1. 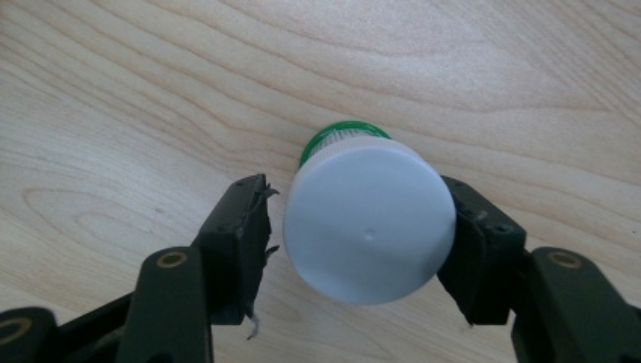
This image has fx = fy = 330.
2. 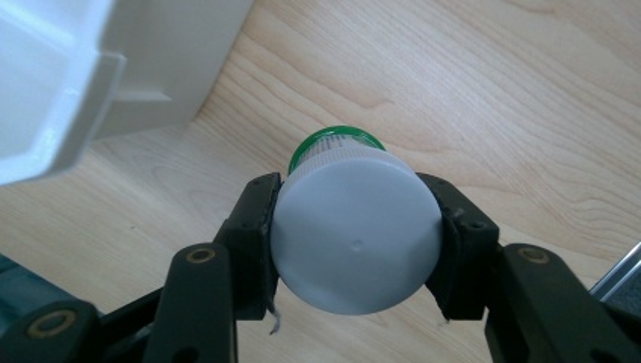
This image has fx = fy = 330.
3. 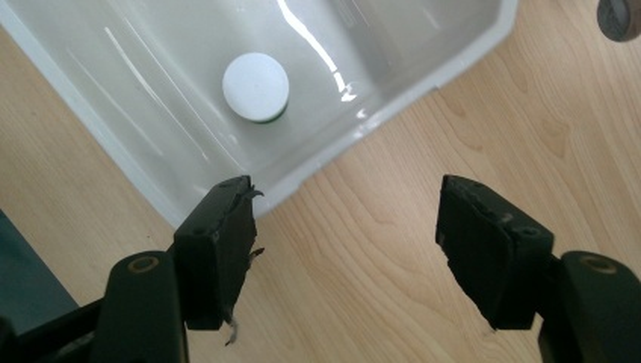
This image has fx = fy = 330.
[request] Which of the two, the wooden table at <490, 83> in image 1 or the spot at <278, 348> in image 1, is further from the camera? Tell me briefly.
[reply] The spot at <278, 348> in image 1 is the more distant one.
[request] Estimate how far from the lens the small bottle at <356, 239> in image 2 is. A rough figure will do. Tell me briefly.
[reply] Maybe 79 mm.
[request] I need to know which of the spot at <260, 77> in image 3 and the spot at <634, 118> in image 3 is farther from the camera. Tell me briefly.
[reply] The spot at <634, 118> in image 3 is farther.
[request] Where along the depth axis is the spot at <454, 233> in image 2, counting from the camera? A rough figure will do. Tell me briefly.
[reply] The depth is 75 mm.
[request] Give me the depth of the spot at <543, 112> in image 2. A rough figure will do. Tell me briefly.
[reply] 204 mm or so.
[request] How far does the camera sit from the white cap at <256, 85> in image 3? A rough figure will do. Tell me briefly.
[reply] Approximately 189 mm.
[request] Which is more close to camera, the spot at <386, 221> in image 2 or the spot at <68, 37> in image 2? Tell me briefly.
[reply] The spot at <386, 221> in image 2 is nearer.
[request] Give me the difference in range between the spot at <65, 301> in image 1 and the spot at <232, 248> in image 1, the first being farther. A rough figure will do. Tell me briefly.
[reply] Depth difference is 74 mm.
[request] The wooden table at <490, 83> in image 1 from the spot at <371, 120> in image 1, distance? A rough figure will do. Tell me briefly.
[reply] Just about 44 mm.
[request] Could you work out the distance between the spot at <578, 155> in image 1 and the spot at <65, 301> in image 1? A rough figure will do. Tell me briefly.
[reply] I get 220 mm.
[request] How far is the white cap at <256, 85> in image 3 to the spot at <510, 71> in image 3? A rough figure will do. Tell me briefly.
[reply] ~213 mm
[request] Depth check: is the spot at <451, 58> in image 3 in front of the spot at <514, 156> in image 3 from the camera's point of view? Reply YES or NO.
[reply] YES
